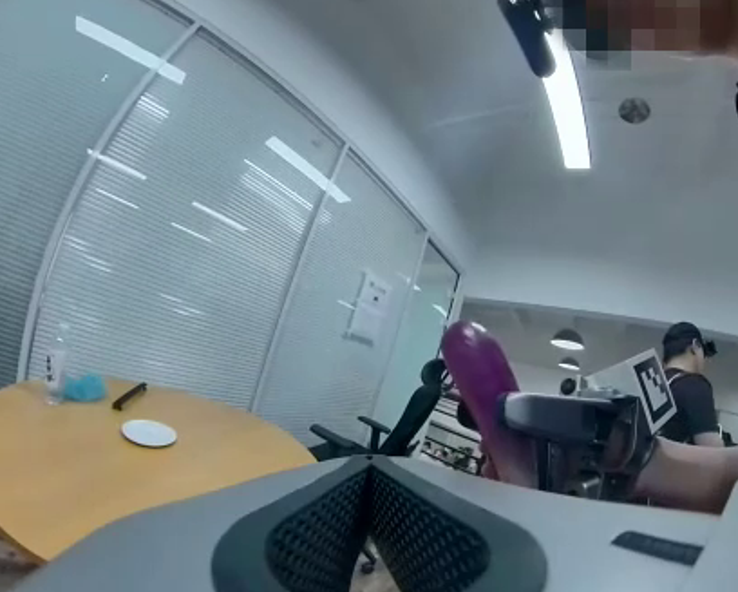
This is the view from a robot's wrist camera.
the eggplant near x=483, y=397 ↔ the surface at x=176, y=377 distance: 1.38 metres.
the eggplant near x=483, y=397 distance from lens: 0.18 metres.
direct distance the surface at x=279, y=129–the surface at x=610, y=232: 3.26 metres.
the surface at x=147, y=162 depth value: 0.94 metres.
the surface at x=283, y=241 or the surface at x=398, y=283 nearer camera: The surface at x=283, y=241.
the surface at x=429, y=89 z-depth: 2.02 metres.
